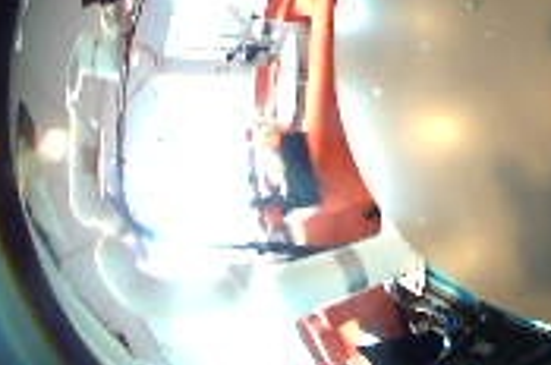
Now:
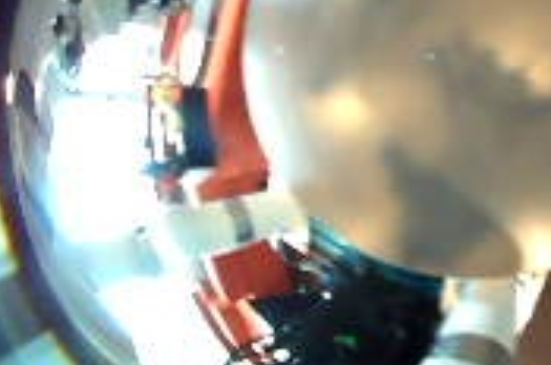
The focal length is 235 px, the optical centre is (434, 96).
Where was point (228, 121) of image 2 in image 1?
[329, 159]
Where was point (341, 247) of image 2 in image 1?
[459, 289]
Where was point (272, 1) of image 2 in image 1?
[357, 41]
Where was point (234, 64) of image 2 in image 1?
[329, 105]
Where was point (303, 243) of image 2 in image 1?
[417, 285]
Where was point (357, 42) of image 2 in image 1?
[467, 72]
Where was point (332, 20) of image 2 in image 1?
[430, 51]
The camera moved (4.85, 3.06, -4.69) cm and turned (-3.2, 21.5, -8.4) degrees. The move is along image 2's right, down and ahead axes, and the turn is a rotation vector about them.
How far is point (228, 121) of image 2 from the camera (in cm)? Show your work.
In image 1: (329, 159)
Lens distortion: too large to triangulate
Estimated depth ≈ 80.4 cm
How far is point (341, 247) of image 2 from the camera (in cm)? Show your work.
In image 1: (459, 289)
Lens distortion: too large to triangulate
Estimated depth ≈ 40.3 cm
